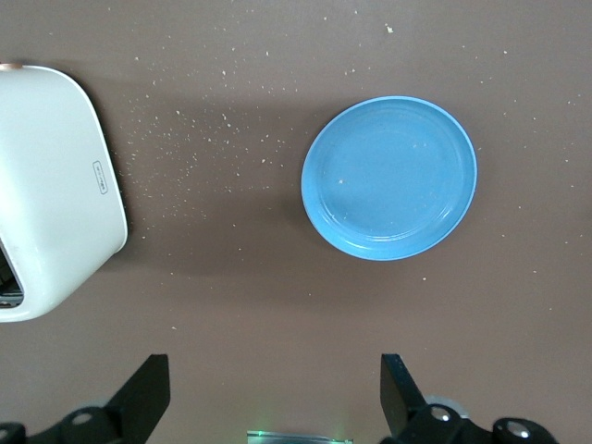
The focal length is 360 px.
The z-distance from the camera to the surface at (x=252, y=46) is 376mm.
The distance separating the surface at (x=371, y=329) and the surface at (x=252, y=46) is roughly 411mm.
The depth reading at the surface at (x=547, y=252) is 465mm.
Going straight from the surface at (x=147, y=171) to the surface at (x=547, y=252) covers 523mm.
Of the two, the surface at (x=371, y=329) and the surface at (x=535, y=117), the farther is the surface at (x=371, y=329).
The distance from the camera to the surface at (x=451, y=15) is 355mm.
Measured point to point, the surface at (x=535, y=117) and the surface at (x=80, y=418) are 469mm apart.
